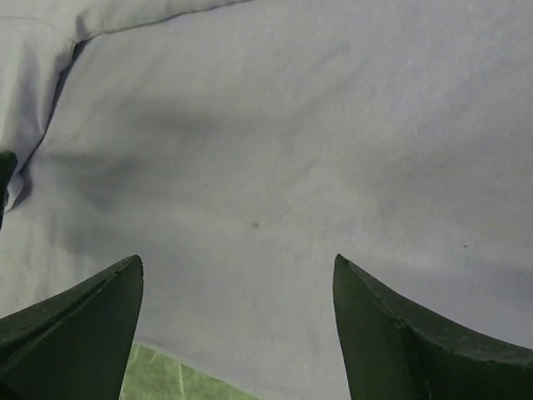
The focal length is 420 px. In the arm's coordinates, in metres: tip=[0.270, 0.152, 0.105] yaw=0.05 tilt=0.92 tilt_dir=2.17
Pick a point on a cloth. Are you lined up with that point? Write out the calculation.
Cloth: at (321, 112)
Where the gripper would land if it went straight down: (340, 231)
Gap right in the image ≈ -0.012 m
Gap up in the image ≈ 0.064 m
Image right, in the arm's axes = (cos(yaw), sin(yaw)) = (cos(0.05), sin(0.05)) = (0.999, 0.050)
Image up, in the arm's axes = (-sin(yaw), cos(yaw)) = (-0.050, 0.999)
Move = gap right × image right + gap up × image up = -0.012 × (0.999, 0.050) + 0.064 × (-0.050, 0.999) = (-0.015, 0.063) m
Goal = tip + move = (0.270, 0.152) + (-0.015, 0.063) = (0.255, 0.215) m
Distance to move = √((-0.015)² + 0.063²) = 0.065 m
Lined up (within 0.02 m)? 0.065 ≥ 0.02, so no
